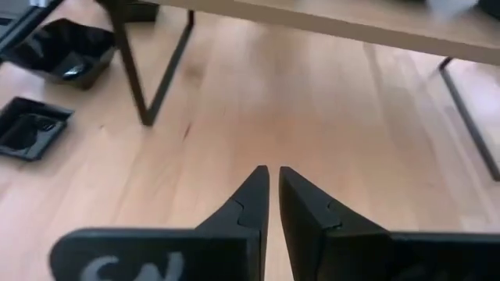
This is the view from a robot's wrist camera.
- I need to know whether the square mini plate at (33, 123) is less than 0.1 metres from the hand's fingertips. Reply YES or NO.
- NO
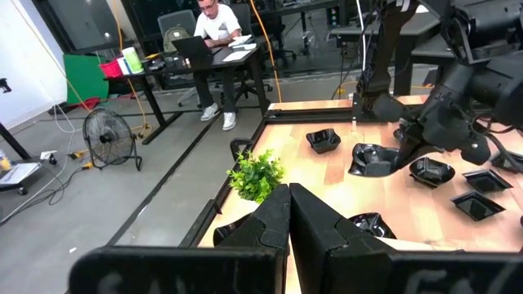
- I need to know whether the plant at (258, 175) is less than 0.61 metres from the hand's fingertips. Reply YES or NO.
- YES
